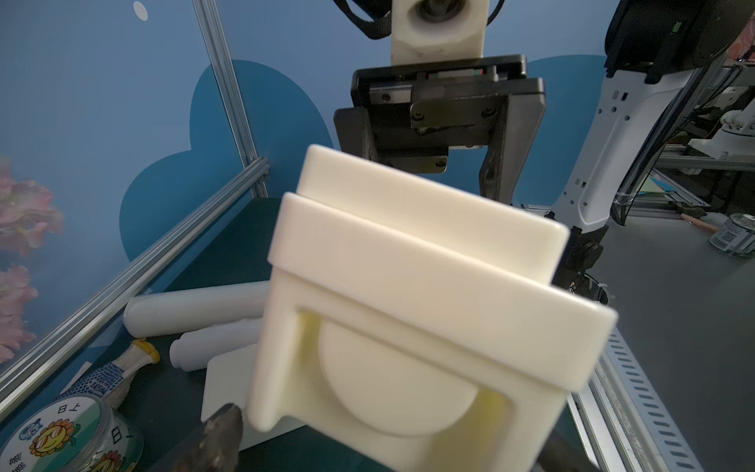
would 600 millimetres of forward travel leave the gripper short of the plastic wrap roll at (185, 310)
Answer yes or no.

No.

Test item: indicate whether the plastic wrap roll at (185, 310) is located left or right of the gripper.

Left.

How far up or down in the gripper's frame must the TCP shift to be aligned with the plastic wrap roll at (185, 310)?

Down by 166 millimetres.

